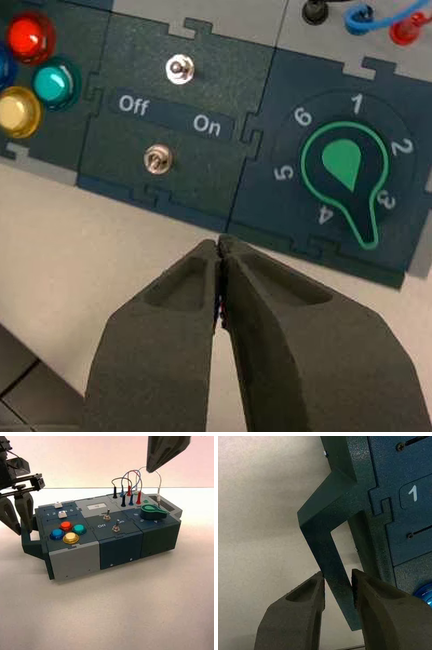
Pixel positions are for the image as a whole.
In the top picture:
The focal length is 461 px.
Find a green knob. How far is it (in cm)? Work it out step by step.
Position in the image: (347, 168)
Endpoints: (302, 177), (381, 188)
Apparent span = √((381 − 302)² + (188 − 177)²) = 80 px
True span ≈ 3.8 cm
Distance = focal length × true span ÷ apparent span = 461 × 3.8 ÷ 80 = 21.9 cm
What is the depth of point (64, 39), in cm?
28.3
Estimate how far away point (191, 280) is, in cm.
10.2
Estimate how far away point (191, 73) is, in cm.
26.2
